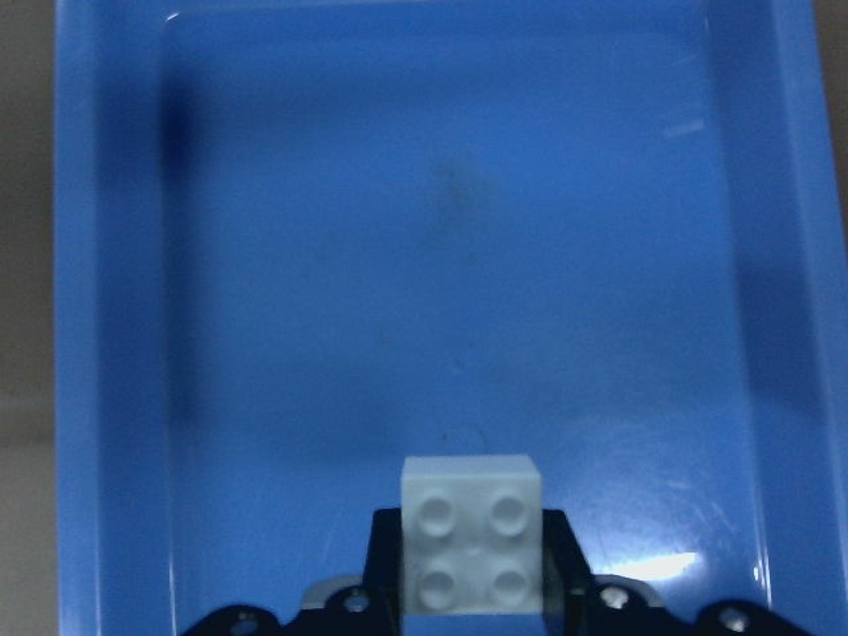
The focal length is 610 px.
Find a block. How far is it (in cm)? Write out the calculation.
Pixel: (469, 509)
Opposite edges: (403, 535), (541, 535)
Apparent size = 541 - 403 = 138 px
Actual size: about 3.1 cm
Depth = focal length * actual size / apparent size = 610 * 3.1 / 138 = 13.7 cm
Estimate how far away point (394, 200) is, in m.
0.233
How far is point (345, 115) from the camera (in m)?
0.236
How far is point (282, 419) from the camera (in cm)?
22.5
